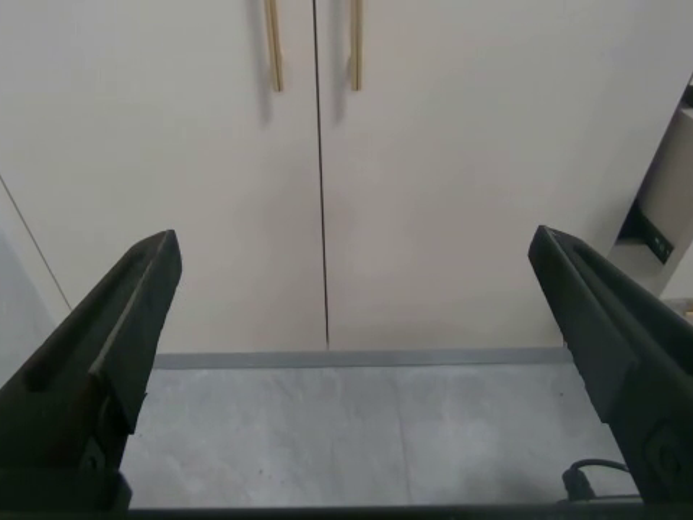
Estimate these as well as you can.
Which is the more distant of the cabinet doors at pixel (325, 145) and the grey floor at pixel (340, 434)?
I'd go with the grey floor.
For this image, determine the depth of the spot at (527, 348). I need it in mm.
The spot at (527, 348) sits about 781 mm away.
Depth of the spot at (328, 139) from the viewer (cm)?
About 53.6 cm.
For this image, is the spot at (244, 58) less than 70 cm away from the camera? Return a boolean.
True
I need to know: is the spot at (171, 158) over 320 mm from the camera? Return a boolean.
True
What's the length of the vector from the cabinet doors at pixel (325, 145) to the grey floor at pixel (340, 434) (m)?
Roughly 0.484 m.
